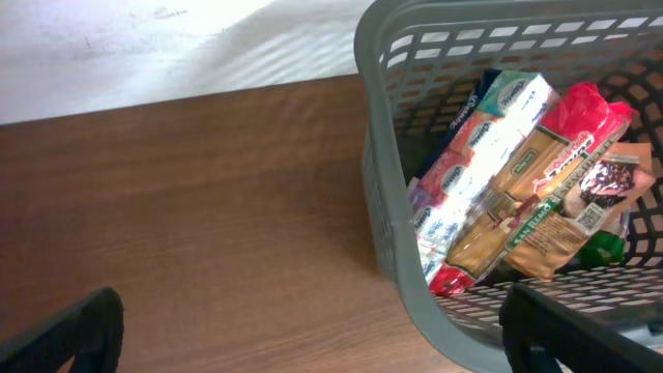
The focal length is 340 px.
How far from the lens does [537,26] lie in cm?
33.1

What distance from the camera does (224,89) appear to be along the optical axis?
0.554m

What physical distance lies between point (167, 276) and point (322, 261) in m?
0.219

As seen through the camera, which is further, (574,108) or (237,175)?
(237,175)

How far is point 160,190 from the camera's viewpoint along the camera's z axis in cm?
50.5

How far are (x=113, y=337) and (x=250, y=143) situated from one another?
46.4 cm

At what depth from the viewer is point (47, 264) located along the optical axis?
46.4 centimetres

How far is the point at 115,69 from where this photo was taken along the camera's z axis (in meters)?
0.458

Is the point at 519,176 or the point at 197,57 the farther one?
the point at 197,57

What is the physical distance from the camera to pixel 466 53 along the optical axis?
354mm

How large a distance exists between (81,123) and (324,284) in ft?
1.497

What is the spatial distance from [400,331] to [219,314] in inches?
9.94

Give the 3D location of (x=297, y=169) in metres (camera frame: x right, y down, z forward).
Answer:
(-0.053, -0.029, 0.528)

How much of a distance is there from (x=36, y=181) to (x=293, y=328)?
0.439 m

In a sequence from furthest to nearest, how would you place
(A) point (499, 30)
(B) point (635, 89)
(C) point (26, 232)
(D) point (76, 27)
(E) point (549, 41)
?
1. (C) point (26, 232)
2. (B) point (635, 89)
3. (D) point (76, 27)
4. (E) point (549, 41)
5. (A) point (499, 30)

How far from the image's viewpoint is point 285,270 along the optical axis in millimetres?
482

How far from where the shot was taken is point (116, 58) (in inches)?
17.35

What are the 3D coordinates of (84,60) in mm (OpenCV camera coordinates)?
(-320, -165, 431)

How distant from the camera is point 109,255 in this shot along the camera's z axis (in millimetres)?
473

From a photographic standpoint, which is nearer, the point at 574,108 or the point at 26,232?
the point at 574,108

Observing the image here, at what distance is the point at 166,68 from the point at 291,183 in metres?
0.244

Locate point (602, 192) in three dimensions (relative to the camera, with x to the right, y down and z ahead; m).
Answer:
(0.307, 0.005, 0.377)

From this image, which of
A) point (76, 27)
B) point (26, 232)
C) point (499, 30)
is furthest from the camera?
point (26, 232)
